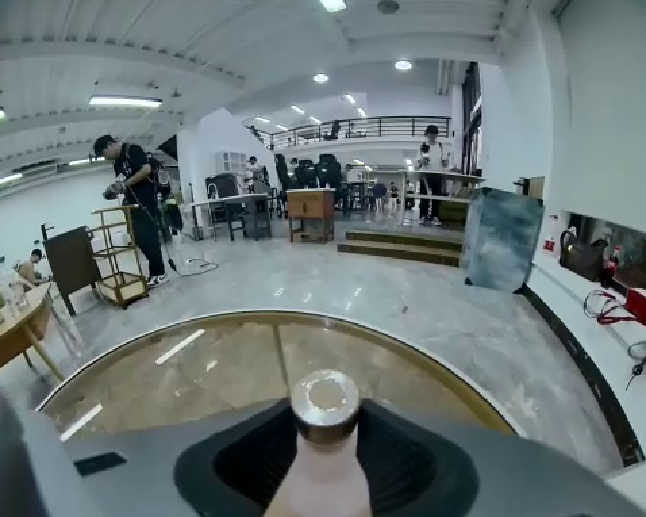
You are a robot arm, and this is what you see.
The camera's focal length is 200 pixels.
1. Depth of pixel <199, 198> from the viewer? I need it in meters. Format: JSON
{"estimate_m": 4.142}
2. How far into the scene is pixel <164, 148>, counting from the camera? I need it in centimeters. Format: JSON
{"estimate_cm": 434.9}
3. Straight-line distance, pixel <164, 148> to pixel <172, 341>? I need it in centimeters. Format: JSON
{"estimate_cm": 633.0}
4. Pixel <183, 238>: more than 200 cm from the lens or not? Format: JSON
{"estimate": true}
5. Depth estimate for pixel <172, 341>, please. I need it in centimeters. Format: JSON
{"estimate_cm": 28.4}
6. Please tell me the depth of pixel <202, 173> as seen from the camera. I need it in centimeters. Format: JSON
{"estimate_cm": 415.4}
